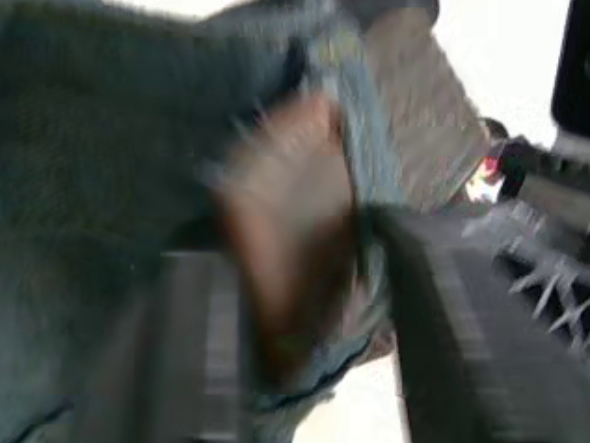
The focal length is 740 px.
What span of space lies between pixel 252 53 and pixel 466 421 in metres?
0.06

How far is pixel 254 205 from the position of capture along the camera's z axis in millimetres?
94

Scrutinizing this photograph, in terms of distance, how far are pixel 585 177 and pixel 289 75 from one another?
0.304 ft

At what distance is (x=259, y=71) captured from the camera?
0.11 meters

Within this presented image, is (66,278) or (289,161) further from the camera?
(66,278)

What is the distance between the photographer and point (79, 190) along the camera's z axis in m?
0.12

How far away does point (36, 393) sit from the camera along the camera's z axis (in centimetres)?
14.3

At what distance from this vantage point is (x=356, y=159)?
0.11 m

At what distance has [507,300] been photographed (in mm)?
80

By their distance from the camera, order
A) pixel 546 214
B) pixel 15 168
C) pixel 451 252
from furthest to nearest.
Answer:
pixel 546 214 → pixel 15 168 → pixel 451 252

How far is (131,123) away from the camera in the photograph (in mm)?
114

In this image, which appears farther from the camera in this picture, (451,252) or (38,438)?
(38,438)

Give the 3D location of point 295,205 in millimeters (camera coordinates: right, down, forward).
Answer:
(0, -2, 99)

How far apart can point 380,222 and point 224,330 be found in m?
0.04

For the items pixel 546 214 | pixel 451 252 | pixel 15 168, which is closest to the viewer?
pixel 451 252

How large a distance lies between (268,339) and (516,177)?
4.23 inches

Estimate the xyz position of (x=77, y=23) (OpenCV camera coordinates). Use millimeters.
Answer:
(-34, -30, 110)

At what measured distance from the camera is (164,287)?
0.08 metres

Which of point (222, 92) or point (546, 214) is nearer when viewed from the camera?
point (222, 92)

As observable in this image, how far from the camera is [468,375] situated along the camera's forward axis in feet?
0.23

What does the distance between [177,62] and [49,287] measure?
56 millimetres

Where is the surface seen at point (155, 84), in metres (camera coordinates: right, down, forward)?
(-0.021, -0.021, 0.110)
